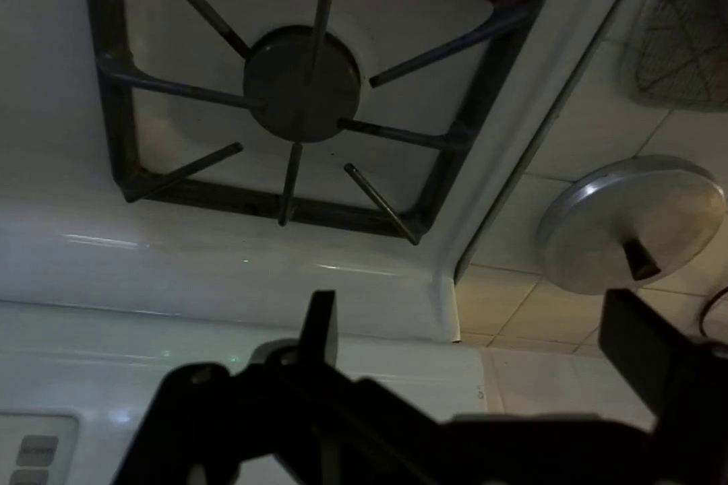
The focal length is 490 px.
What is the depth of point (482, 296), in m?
0.514
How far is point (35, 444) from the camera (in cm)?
28.9
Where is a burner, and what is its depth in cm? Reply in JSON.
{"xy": [305, 106], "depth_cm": 34.5}
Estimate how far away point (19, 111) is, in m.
0.343
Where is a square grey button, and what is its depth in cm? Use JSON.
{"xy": [39, 445], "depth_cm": 28.9}
